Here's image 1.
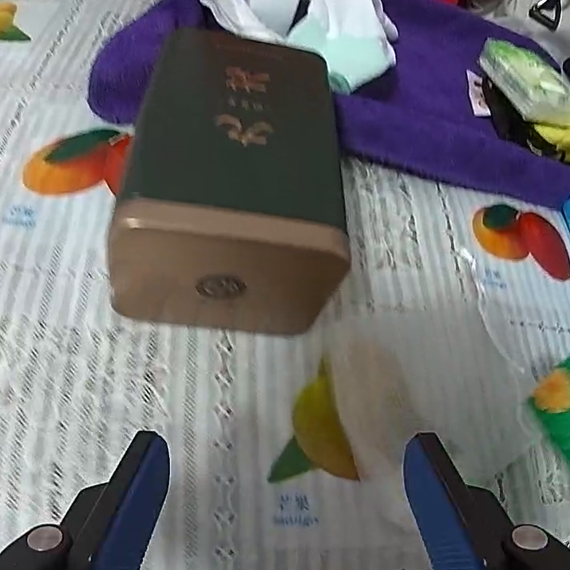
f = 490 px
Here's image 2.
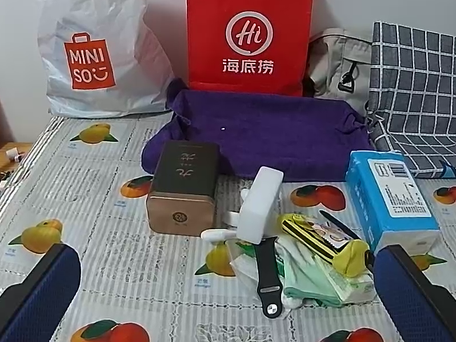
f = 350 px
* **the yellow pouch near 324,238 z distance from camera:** 35.3 centimetres.
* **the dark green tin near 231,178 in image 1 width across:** 7.4 centimetres.
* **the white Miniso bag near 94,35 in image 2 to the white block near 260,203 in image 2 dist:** 38.0 centimetres.
